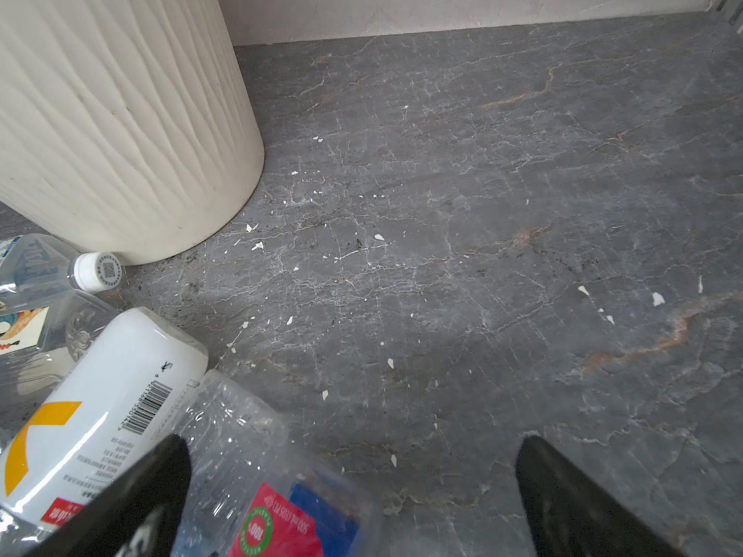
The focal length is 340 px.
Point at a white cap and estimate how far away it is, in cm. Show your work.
Position in the image: (99, 270)
Edge pixels: (95, 252), (100, 291)
Size in the image = sqrt((100 - 95)^2 + (291 - 252)^2) = 39 px
Physical size ≈ 3.0 cm
Depth = focal length * physical size / size in the image = 340 * 3.0 / 39 = 26.2 cm
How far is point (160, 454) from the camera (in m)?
0.08
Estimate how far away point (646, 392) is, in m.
0.21
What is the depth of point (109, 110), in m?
0.21
